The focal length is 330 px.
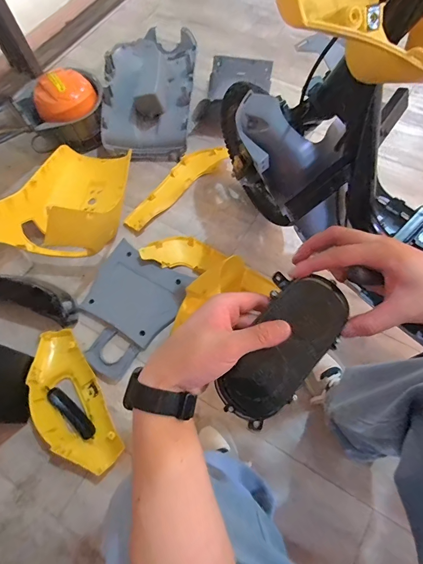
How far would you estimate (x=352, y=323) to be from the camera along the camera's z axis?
1.037ft

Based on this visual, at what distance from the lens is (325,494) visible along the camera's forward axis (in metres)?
0.77

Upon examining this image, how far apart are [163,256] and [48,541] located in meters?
0.74

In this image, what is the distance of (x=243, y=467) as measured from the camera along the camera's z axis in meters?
0.67

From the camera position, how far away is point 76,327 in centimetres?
92.3

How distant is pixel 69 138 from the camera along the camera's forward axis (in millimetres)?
1144

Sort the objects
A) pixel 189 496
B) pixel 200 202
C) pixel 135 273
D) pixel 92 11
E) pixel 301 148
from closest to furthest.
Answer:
pixel 189 496
pixel 301 148
pixel 135 273
pixel 200 202
pixel 92 11

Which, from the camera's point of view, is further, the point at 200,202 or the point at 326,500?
the point at 200,202

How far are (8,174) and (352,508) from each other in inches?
58.73

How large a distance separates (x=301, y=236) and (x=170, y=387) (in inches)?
22.62

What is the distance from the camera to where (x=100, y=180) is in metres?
1.17

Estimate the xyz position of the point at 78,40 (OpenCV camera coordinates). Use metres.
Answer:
(-0.639, -1.164, 1.607)

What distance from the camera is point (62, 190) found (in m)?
1.09

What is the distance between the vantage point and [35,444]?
0.82 meters

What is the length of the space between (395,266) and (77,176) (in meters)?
1.09

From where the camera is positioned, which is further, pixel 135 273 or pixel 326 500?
pixel 135 273

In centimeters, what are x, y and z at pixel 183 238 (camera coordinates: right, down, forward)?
(-8.8, -13.6, 103.5)

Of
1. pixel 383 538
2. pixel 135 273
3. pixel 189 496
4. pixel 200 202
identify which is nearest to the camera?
pixel 189 496

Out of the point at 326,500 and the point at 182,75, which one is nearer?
the point at 326,500

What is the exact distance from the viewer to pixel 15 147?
121.0cm

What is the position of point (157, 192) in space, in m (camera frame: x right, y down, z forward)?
(-0.181, -0.299, 1.122)

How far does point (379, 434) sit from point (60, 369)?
2.477ft

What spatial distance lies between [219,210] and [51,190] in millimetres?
541
